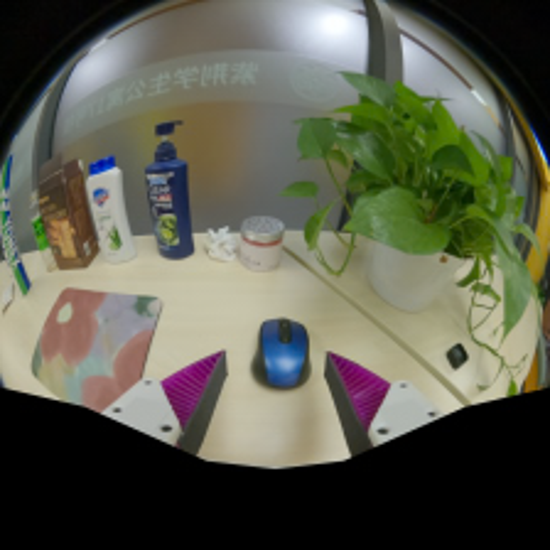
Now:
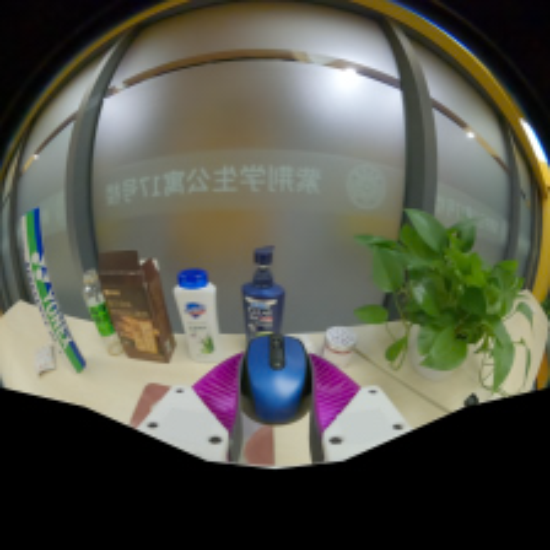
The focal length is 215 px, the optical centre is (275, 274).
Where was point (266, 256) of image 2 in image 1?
[165, 126]
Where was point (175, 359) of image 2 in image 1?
[94, 264]
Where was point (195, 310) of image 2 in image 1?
[100, 197]
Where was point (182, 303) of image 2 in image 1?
[91, 191]
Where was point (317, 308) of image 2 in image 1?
[258, 211]
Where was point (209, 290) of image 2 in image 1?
[114, 173]
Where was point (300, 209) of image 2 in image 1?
[234, 99]
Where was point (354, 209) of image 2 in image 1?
[299, 100]
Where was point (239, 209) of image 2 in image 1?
[169, 107]
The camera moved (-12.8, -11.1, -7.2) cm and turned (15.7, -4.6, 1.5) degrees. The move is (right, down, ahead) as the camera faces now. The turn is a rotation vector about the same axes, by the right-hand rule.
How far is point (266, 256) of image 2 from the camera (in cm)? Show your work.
In image 1: (165, 126)
Lens distortion: too large to triangulate
Estimated depth ≈ 35.4 cm
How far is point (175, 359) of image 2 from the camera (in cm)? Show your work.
In image 1: (94, 264)
Lens distortion: too large to triangulate
Estimated depth ≈ 41.8 cm
